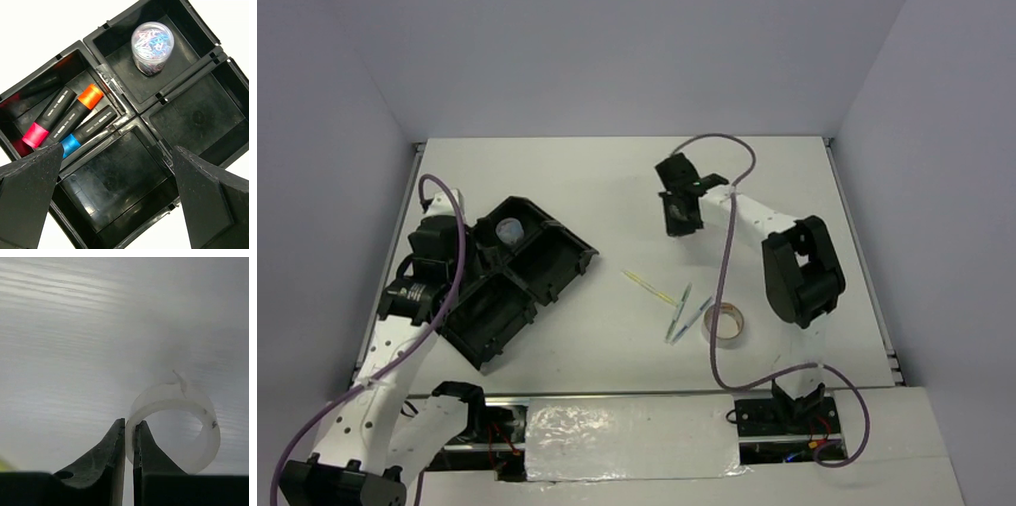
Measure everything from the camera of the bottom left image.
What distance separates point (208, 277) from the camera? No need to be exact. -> The camera is 6 in from point (208, 277).
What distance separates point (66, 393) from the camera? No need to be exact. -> The camera is 8 in from point (66, 393).
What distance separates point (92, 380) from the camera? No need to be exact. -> The camera is 7 in from point (92, 380).
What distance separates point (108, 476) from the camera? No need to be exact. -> The camera is 3 in from point (108, 476).
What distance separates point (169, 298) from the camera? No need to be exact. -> The camera is 7 in from point (169, 298).
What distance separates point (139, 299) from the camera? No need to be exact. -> The camera is 7 in from point (139, 299).
